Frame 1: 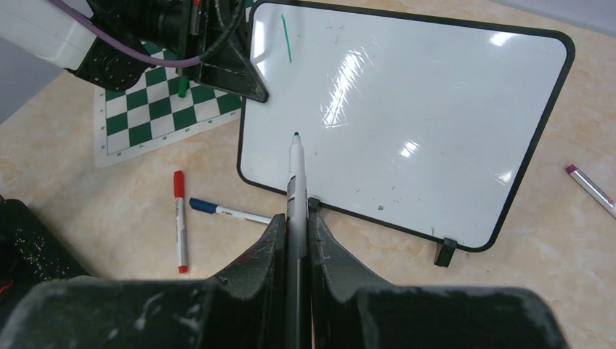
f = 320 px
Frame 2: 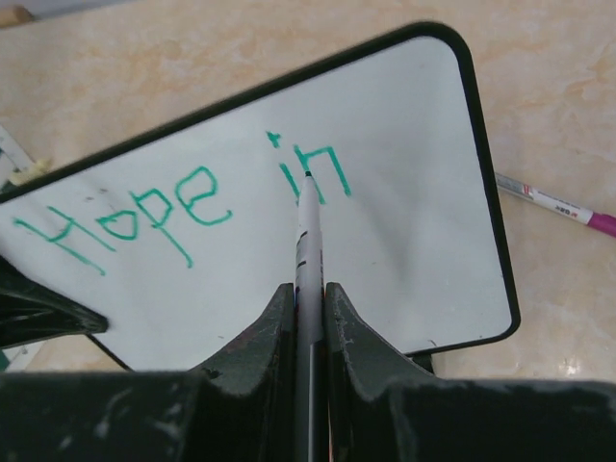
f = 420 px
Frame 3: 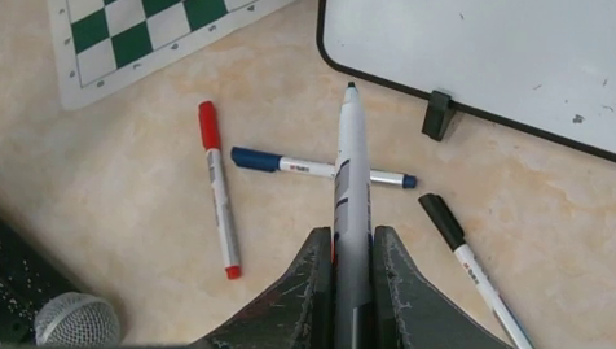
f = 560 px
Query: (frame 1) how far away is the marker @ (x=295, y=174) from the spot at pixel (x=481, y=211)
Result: 0.234 metres
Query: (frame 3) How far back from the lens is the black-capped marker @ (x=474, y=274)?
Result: 0.338 metres
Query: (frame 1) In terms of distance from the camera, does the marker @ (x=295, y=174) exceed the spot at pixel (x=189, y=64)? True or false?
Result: False
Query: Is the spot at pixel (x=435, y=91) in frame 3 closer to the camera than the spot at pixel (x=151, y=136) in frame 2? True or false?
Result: False
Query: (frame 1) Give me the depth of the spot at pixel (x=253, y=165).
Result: 0.393 metres
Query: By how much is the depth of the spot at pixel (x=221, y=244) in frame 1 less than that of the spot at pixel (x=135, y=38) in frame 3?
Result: 0.112 metres
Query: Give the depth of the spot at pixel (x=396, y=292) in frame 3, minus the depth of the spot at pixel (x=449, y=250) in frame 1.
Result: -0.238 metres
